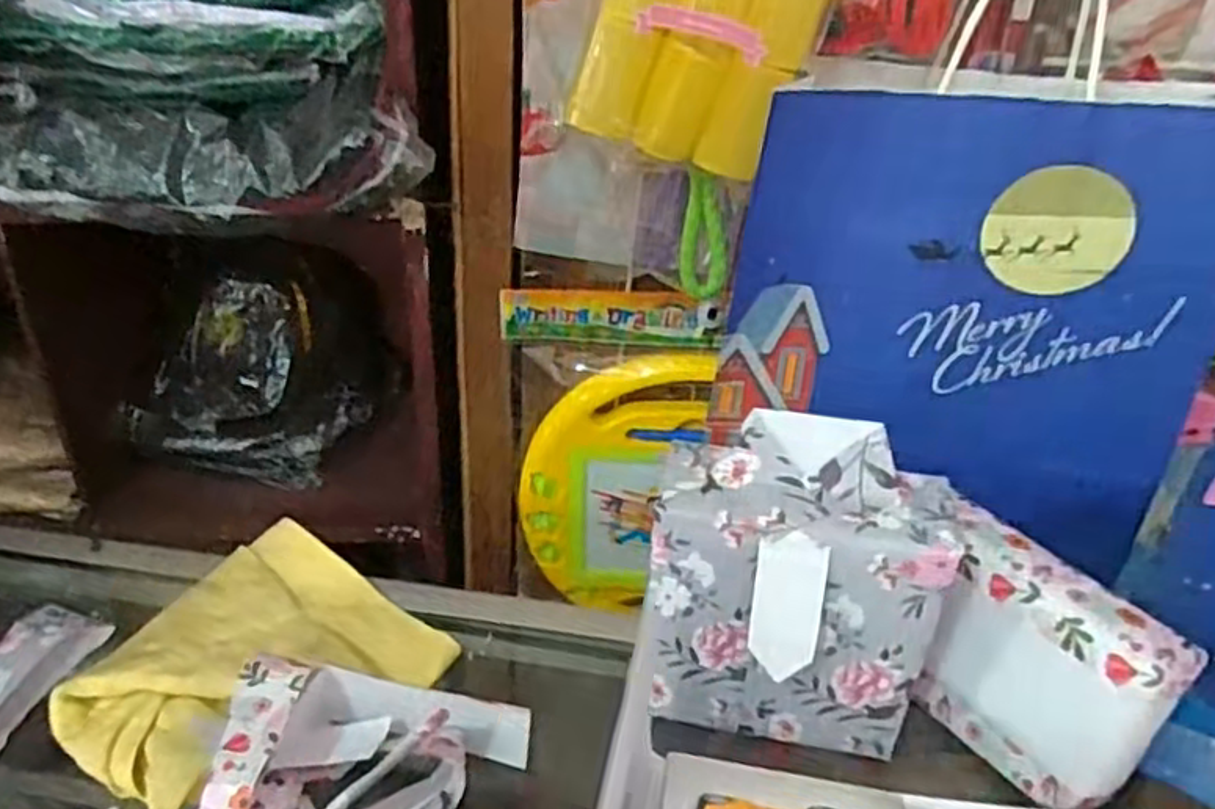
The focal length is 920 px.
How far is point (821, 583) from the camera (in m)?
0.419
